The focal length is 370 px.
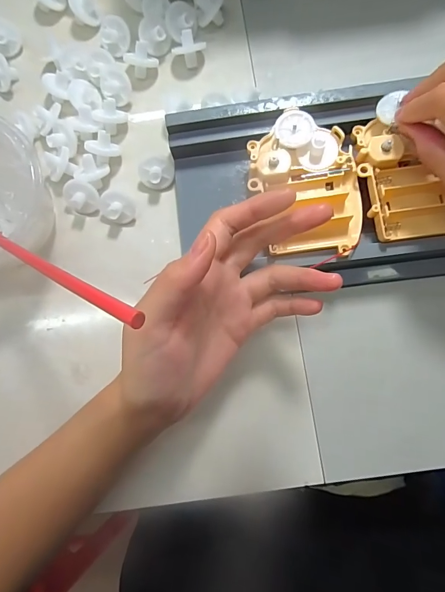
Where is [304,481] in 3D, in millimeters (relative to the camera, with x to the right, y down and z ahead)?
(60, 136, 271)

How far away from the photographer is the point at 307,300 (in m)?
0.216

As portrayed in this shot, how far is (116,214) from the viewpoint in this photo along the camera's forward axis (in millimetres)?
280

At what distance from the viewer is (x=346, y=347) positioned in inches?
11.09

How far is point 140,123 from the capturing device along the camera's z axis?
0.306 metres

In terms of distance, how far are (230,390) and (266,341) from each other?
4.6cm

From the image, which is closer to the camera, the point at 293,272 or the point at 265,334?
the point at 293,272

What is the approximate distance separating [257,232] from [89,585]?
2.293ft

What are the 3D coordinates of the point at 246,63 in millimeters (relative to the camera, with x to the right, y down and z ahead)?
(20, -196, 309)

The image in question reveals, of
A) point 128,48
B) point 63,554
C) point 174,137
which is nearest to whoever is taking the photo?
point 174,137

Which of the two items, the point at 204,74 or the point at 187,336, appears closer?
the point at 187,336

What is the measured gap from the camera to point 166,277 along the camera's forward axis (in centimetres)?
17.1

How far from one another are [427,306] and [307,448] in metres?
0.140

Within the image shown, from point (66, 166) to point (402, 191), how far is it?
0.825ft

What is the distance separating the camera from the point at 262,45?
1.021 ft

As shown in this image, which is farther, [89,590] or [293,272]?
[89,590]

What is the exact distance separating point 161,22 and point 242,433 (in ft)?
1.087

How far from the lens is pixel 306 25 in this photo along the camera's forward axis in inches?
12.34

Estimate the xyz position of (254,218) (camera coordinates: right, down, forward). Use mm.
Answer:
(17, -43, 204)

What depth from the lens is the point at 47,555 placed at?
0.779 feet

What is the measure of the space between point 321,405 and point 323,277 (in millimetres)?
120

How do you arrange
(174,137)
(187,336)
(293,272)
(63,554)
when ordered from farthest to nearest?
1. (63,554)
2. (174,137)
3. (293,272)
4. (187,336)

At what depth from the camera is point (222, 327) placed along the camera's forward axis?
0.226 m
